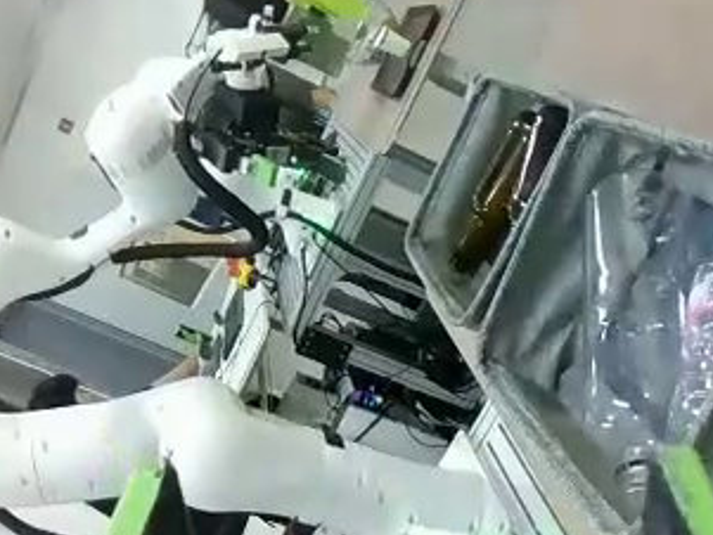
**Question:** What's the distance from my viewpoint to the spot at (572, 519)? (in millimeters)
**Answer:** The z-distance from the camera to the spot at (572, 519) is 607 mm.

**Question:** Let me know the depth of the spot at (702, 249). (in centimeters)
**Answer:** The spot at (702, 249) has a depth from the camera of 57.1 cm.

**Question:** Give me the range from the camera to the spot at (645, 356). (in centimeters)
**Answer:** Seen from the camera, the spot at (645, 356) lies at a depth of 59.1 cm.

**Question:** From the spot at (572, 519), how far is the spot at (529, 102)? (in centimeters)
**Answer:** The estimated distance from the spot at (529, 102) to the spot at (572, 519) is 49.1 cm.

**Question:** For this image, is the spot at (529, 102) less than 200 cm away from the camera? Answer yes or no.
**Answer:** Yes.

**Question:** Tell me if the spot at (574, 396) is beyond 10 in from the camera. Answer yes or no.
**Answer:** Yes.

